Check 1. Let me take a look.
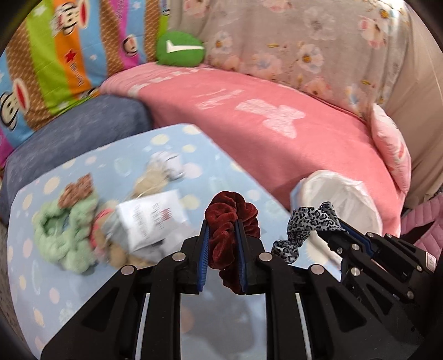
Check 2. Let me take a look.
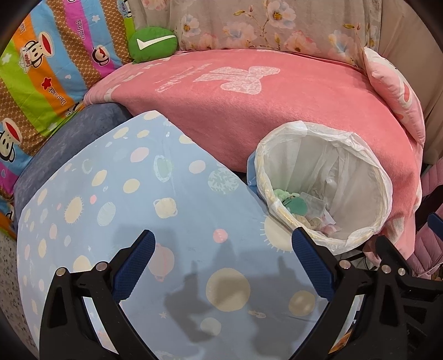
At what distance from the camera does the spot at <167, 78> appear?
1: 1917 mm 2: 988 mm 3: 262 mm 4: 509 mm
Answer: 4
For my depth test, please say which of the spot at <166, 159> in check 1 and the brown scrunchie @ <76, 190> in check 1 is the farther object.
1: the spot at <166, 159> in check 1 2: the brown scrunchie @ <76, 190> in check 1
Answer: 1
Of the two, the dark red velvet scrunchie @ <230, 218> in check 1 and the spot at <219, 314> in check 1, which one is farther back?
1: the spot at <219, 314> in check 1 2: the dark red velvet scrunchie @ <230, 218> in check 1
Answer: 1
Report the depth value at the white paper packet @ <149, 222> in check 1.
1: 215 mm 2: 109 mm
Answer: 1
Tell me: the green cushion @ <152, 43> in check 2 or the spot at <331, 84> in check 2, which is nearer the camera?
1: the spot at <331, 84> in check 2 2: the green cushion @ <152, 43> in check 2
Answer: 1
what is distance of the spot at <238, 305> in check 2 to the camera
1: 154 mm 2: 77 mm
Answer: 1
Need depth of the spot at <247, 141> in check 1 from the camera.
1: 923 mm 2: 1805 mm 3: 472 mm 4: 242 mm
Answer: 3
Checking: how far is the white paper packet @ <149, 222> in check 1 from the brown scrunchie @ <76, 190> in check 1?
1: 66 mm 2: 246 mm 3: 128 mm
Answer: 3
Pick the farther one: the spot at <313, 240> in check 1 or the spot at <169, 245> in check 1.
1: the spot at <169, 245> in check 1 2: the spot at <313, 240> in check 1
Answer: 2
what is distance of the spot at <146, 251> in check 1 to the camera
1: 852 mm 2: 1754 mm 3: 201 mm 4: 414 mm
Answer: 3
